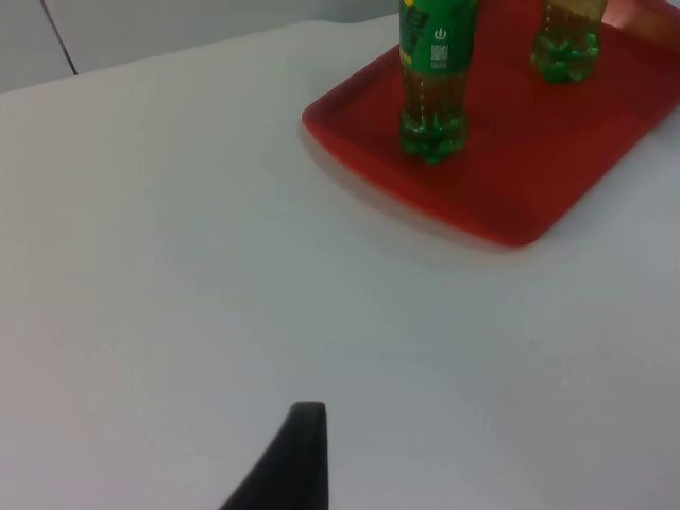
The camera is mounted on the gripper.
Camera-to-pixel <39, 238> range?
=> Roughly 21.8 inches
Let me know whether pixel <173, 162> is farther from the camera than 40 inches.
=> No
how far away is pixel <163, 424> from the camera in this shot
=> Roughly 17.2 inches
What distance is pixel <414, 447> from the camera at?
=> Roughly 16.3 inches
